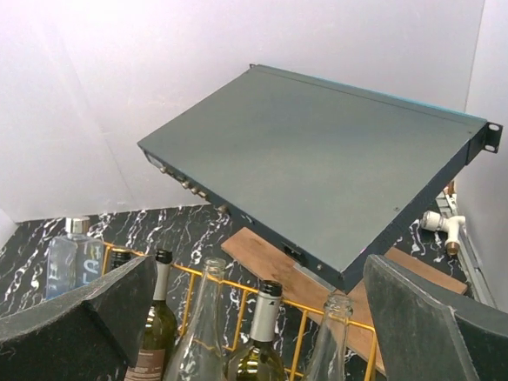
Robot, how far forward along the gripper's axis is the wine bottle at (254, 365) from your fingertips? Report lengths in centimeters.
6.2 centimeters from the fingertips.
